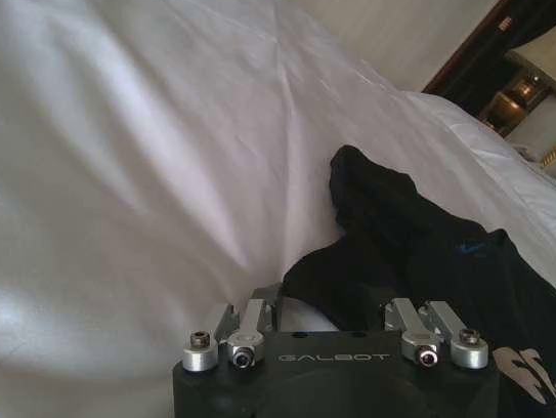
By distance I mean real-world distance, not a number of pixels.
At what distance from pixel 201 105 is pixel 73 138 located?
105mm

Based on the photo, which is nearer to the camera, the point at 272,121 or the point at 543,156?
the point at 272,121

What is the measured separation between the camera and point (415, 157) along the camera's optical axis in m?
0.602

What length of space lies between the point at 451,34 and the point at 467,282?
11.225 feet

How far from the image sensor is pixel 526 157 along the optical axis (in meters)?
2.058

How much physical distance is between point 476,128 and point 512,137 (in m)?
1.365

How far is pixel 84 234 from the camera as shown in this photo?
154 millimetres

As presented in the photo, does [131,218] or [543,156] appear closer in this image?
[131,218]

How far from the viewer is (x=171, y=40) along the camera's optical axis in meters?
0.355

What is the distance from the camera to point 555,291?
1.607ft

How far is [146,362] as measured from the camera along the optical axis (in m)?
0.129

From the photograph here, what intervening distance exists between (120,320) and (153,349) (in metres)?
0.014

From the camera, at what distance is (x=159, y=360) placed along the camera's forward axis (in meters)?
0.132

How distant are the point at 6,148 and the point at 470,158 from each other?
93.2cm

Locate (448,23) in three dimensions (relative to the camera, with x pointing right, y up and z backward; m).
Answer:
(1.368, 1.488, -3.134)

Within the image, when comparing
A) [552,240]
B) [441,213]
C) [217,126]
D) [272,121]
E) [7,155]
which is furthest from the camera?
[552,240]

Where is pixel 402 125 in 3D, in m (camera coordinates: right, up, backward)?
(0.235, 0.156, -0.745)

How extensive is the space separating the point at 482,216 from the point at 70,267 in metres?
0.591

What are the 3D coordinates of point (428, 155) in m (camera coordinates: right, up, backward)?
(0.258, 0.092, -0.678)

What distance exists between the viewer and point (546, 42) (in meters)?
2.009

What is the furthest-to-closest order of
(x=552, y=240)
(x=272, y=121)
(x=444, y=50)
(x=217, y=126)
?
(x=444, y=50), (x=552, y=240), (x=272, y=121), (x=217, y=126)

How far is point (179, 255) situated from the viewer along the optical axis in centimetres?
17.7

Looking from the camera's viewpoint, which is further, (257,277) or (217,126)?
(217,126)
